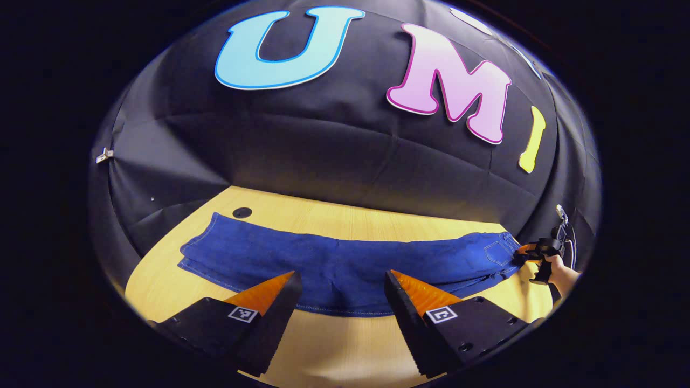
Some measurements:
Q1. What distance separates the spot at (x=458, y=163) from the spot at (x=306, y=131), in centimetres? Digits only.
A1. 33.8

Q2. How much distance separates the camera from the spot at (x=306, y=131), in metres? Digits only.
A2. 0.309

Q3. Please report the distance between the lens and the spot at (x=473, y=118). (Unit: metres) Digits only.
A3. 0.243

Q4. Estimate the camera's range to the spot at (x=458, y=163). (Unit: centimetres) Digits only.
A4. 32.5

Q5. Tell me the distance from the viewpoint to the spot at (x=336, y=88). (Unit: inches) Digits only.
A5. 9.9

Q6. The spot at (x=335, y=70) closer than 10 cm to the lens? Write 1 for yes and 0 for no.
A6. 0

